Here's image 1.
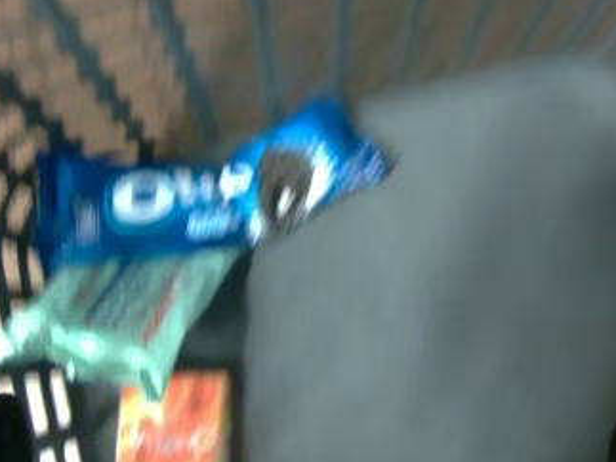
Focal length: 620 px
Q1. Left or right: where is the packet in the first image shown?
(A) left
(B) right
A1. (A)

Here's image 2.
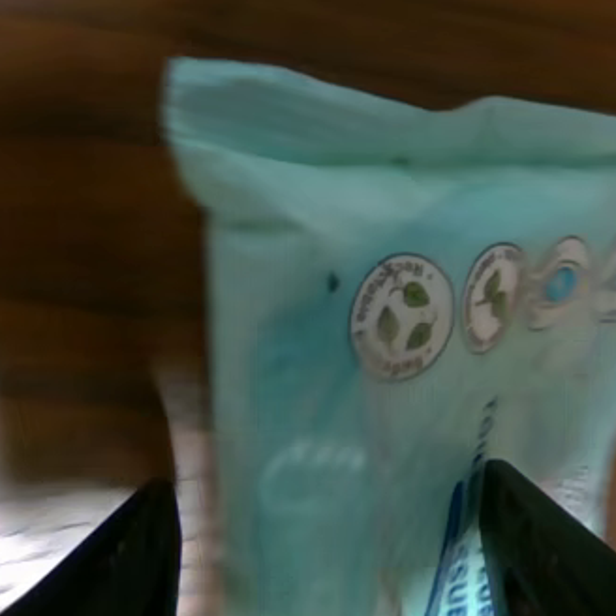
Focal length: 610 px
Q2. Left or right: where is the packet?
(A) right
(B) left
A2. (A)

